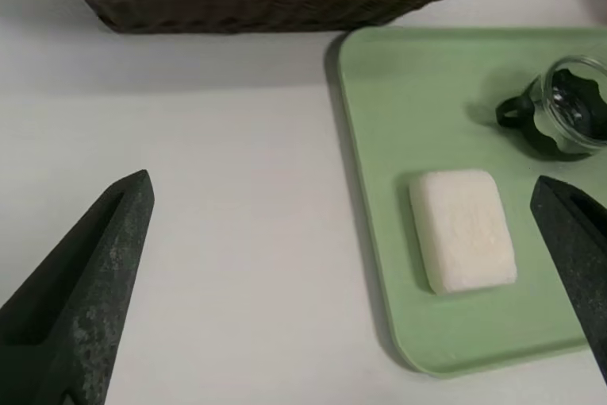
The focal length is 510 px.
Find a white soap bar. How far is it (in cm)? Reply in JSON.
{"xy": [465, 239], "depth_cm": 34.8}
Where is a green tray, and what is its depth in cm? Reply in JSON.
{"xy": [426, 79], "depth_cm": 41.7}
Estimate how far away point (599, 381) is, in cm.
36.8
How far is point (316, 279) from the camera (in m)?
0.347
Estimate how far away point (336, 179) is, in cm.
37.4
